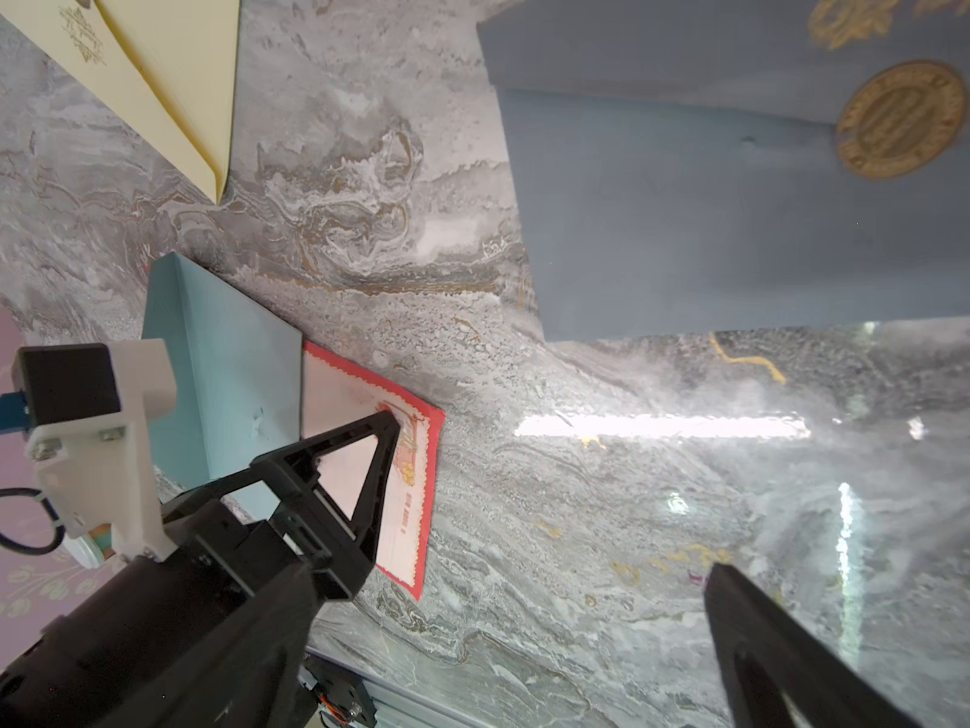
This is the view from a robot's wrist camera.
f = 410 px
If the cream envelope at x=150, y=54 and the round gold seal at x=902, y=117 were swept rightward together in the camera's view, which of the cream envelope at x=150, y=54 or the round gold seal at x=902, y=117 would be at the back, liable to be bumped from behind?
the cream envelope

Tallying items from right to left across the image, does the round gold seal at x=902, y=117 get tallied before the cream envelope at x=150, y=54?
yes

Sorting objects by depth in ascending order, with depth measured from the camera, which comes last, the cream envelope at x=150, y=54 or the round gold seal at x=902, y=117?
the cream envelope

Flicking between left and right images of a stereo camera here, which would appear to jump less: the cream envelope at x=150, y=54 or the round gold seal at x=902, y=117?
the cream envelope

